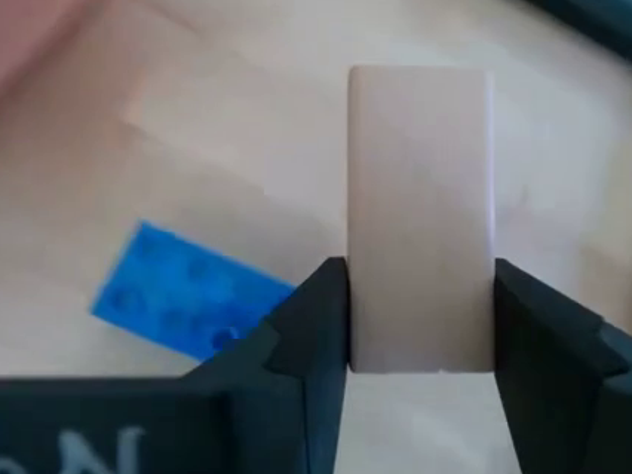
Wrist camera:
To be centred horizontally in the shot, must the studded blue brick @ [181, 294] move to the right or to the left?
right
Relative to the camera, is the smooth tan block @ [419, 107] closer or farther than the studded blue brick @ [181, 294]?
closer
To reach the smooth tan block @ [419, 107], which way would the studded blue brick @ [181, 294] need to slide across the image, right or left?
right
The studded blue brick @ [181, 294] remains still. In the picture, must the smooth tan block @ [419, 107] travel down or up to get to it?
down
For grasp planning: is the width of the smooth tan block @ [419, 107] less than 0.044 m? Reply YES or NO.
YES
